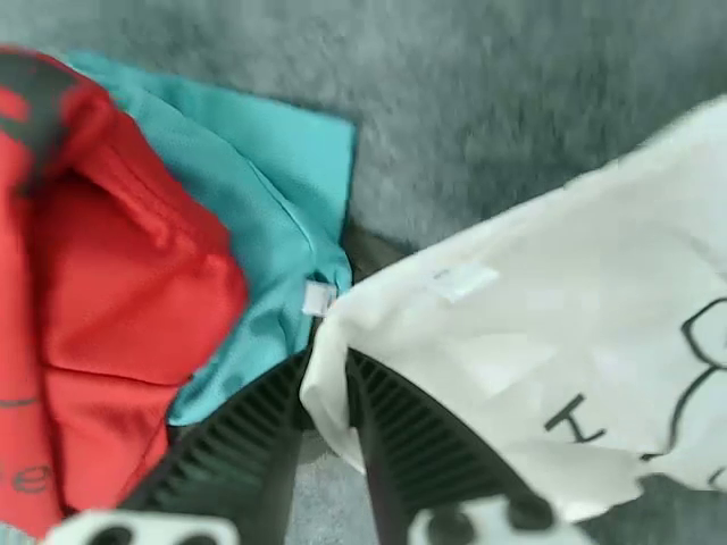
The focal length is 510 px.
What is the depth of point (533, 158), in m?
0.225
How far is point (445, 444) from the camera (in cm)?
9.4
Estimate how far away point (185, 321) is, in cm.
17.9
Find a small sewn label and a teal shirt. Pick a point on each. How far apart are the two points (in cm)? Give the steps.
Small sewn label: at (319, 298), depth ≈ 21.9 cm
Teal shirt: at (266, 164), depth ≈ 22.8 cm
Offset in the image plane ≈ 6.4 cm
Depth offset = 22.8 − 21.9 = 0.9 cm
Total distance = √(offset in the image plane² + depth offset²) = √(6.4² + 0.9²) = 6.5 cm
